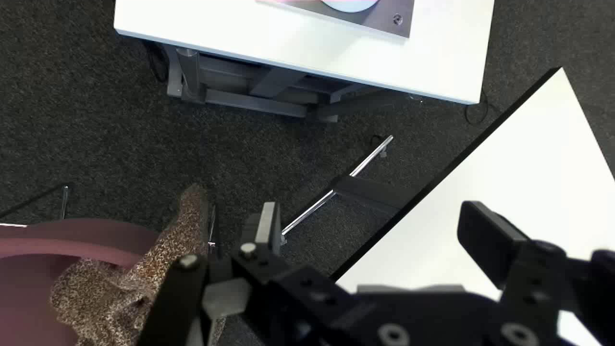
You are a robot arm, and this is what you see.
am i right that the mauve chair at (29, 288) is further from camera than the point at (243, 218)
(Y/N)
Answer: N
Depth check: which is nearer the camera, the point at (426, 221) or the point at (372, 232)?
Answer: The point at (426, 221)
how far away is the point at (243, 218) from the mauve chair at (29, 288)
Give it in mm.
Answer: Around 665mm
